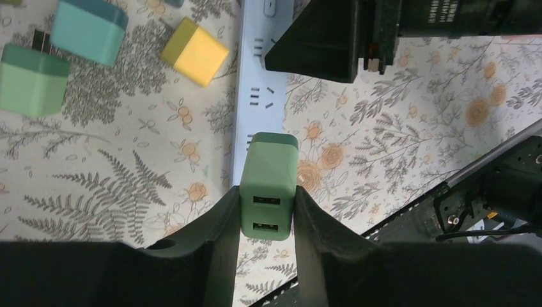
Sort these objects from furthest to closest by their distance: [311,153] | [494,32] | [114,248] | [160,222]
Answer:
[311,153]
[160,222]
[494,32]
[114,248]

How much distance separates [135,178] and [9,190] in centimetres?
9.7

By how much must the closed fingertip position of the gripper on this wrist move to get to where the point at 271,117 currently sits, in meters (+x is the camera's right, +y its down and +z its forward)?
(0.002, -0.055, 0.106)

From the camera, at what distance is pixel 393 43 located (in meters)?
0.178

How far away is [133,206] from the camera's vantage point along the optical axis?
263 mm

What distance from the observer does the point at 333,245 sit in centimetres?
7.2

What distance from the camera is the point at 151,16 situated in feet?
0.774

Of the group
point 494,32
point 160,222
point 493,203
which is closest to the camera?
point 494,32

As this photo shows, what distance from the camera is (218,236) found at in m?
0.081

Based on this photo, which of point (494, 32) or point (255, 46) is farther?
point (255, 46)

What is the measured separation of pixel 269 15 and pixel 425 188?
295mm

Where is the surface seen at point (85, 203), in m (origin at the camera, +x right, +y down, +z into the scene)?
(-0.171, 0.043, 0.250)

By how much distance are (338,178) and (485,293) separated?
0.981ft

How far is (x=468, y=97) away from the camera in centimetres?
35.7

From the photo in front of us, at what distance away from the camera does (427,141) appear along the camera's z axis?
0.352 meters

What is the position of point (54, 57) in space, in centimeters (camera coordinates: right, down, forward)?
(-15.9, -7.2, 19.9)

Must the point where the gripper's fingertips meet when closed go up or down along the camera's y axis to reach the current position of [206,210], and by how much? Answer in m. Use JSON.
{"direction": "down", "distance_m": 0.037}

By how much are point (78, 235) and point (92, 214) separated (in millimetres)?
23

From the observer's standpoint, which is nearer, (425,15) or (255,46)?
(425,15)

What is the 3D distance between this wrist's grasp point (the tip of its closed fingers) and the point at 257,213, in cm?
2.2

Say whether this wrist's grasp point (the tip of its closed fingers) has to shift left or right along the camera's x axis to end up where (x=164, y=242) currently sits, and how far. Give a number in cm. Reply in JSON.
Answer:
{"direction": "left", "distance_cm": 2.7}

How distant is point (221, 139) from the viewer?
0.901 feet

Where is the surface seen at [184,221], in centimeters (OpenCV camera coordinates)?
(-9.0, 6.6, 28.0)

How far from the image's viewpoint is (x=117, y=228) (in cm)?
26.2

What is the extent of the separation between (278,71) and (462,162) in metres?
0.307

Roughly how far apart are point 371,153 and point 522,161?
0.258m

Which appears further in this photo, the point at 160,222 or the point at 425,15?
the point at 160,222
